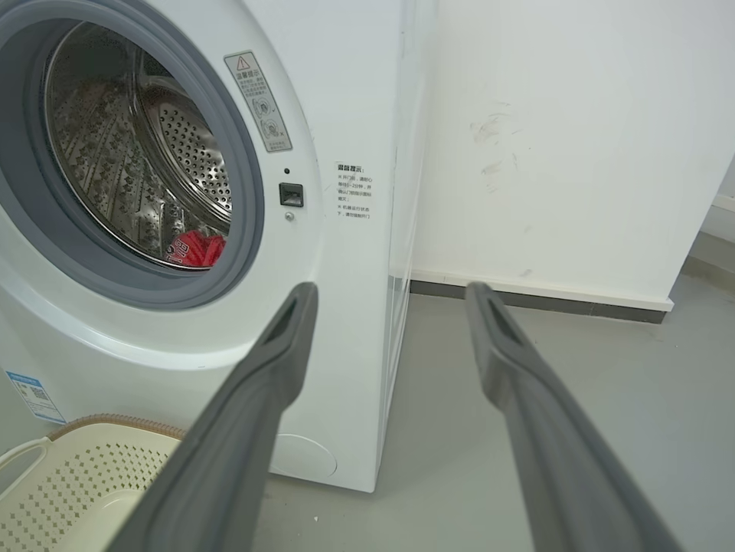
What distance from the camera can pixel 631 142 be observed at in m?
0.771

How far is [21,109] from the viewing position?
43.2cm

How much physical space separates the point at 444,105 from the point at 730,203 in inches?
43.48

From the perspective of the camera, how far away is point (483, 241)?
95.7cm

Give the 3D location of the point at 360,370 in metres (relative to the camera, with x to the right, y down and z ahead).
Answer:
(-0.009, 0.109, 0.438)

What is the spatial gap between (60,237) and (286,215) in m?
0.323

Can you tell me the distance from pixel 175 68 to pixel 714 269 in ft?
5.036

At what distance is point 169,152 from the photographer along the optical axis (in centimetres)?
80.2

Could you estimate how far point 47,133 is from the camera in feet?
1.576

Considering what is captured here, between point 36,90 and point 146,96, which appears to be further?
point 146,96

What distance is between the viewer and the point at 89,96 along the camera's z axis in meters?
0.622

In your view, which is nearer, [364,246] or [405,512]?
[364,246]

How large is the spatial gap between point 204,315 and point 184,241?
172mm

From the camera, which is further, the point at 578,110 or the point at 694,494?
the point at 578,110

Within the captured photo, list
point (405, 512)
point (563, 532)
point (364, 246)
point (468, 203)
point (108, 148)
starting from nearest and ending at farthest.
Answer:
point (563, 532) < point (364, 246) < point (405, 512) < point (108, 148) < point (468, 203)

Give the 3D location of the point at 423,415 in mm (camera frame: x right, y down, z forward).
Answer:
(107, 268, 727)

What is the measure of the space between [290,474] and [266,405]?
59.5cm

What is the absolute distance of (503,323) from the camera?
0.311 feet

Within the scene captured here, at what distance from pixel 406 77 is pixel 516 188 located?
0.649m

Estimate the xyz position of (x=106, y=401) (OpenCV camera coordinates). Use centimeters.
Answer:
(-39.4, 18.9, 57.9)

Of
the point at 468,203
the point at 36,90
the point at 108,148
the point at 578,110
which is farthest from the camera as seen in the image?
the point at 468,203

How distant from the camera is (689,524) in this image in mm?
538

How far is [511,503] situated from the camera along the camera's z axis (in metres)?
0.580
